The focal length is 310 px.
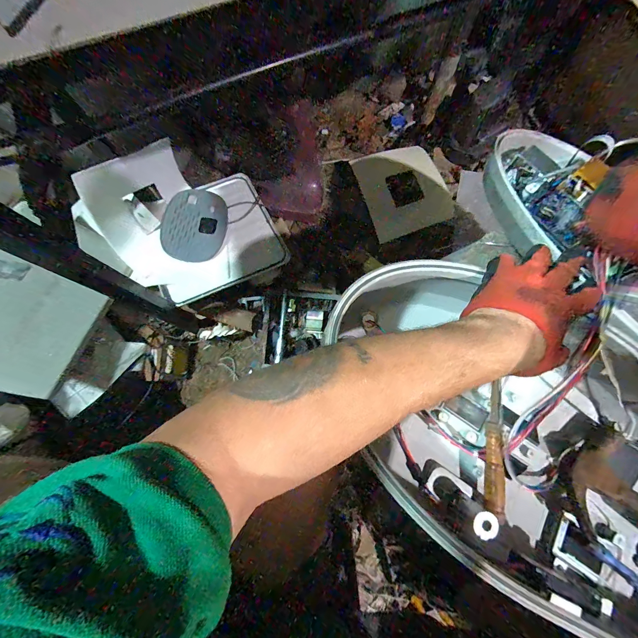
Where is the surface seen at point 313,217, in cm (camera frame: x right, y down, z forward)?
(-1.6, -28.8, 86.8)

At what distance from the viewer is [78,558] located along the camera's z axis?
120mm

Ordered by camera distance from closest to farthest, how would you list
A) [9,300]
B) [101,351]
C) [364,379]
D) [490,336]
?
[364,379] < [490,336] < [9,300] < [101,351]

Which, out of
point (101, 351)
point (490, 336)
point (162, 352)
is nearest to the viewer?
point (490, 336)

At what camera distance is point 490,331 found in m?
0.260

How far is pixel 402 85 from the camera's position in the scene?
0.903 m

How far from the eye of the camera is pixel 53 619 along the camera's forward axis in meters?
0.109

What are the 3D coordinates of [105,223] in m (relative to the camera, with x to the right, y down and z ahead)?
(-0.473, -0.212, 0.677)

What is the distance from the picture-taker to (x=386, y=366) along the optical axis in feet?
0.740

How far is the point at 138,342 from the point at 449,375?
28.28 inches

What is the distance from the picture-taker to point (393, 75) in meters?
0.887

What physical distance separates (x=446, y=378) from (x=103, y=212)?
30.37 inches

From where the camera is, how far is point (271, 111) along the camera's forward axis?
0.801m

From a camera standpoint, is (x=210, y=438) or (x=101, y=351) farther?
(x=101, y=351)

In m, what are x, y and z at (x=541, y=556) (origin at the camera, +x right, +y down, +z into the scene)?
(0.276, 0.294, 0.379)

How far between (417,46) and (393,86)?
0.336ft

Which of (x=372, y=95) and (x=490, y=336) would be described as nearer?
(x=490, y=336)

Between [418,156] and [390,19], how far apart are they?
13.34 inches

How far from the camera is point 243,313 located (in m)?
0.709

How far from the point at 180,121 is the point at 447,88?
726mm

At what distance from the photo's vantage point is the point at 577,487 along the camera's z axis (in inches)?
14.86

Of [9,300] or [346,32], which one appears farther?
[346,32]

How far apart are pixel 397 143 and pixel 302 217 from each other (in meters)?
0.423
